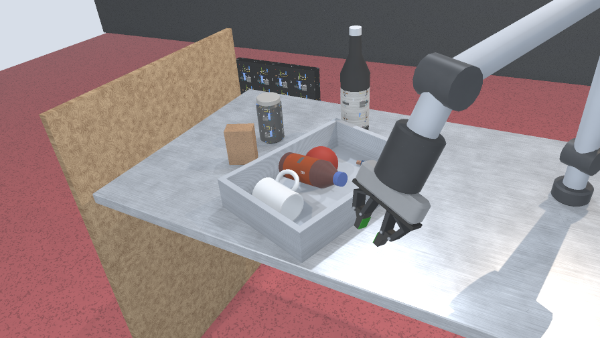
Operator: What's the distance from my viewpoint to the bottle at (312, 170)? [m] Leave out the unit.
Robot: 0.926
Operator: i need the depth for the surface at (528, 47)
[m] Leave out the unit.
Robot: 0.586
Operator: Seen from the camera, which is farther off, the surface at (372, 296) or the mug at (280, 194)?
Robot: mug at (280, 194)
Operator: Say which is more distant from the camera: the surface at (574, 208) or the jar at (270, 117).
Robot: jar at (270, 117)
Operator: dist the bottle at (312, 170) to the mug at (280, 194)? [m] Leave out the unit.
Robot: 0.084
